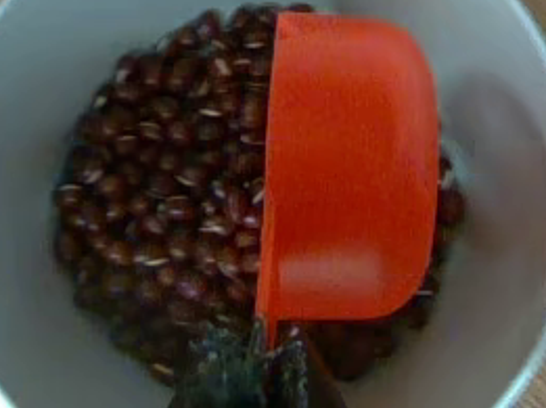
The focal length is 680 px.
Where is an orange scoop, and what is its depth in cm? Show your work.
Location: (350, 132)
Edge pixels: (341, 319), (360, 20)
Span in pixels = √((360 − 341)² + (319 − 20)²) = 300 px
Real span ≈ 5.0 cm
Distance = focal length × real span / span in pixels = 680 × 5.0 / 300 = 11.3 cm
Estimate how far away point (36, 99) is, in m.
0.145
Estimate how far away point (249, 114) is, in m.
0.162
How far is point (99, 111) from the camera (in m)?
0.160
